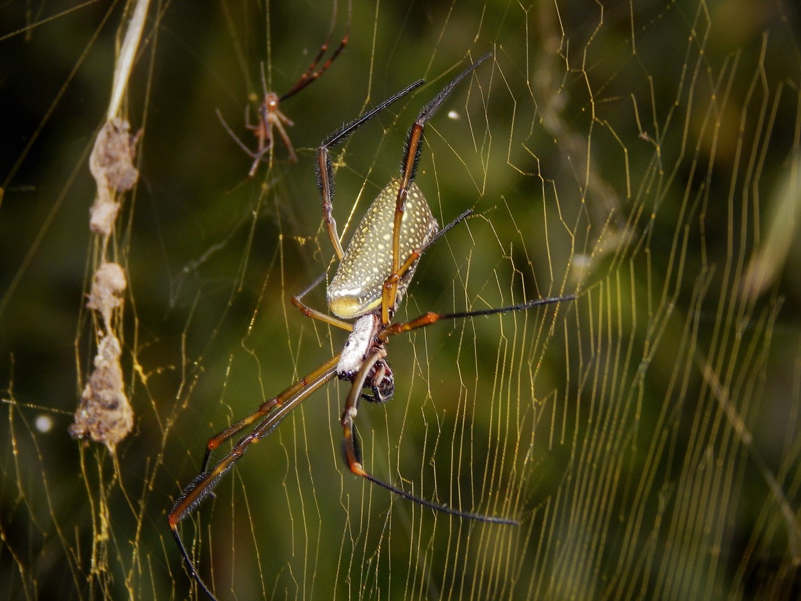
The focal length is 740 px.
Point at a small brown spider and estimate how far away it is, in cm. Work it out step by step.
Position in the image: (275, 113)
Endpoints: (248, 175), (349, 4)
Apparent span = sqrt((349 - 248)^2 + (175 - 4)^2) = 199 px
Real span ≈ 3.0 cm
Distance = focal length * real span / apparent span = 740 * 3.0 / 199 = 11.2 cm
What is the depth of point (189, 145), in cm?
12.7
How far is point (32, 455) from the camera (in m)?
0.117
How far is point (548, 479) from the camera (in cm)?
11.0
